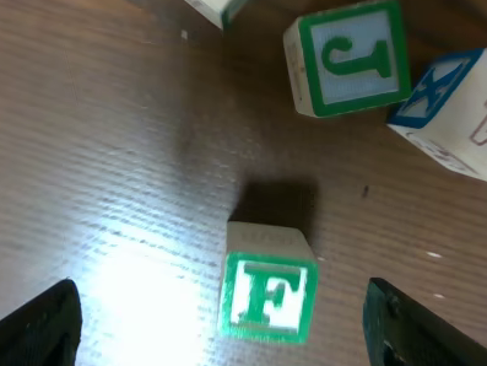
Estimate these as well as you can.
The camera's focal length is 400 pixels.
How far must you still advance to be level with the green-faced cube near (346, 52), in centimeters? The green-faced cube near (346, 52) is 4.9 centimeters ahead.
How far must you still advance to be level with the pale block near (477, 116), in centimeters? The pale block near (477, 116) is 4.2 centimeters ahead.
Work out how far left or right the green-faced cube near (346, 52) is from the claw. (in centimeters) Roughly 3.8 centimeters right.
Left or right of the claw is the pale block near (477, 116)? right
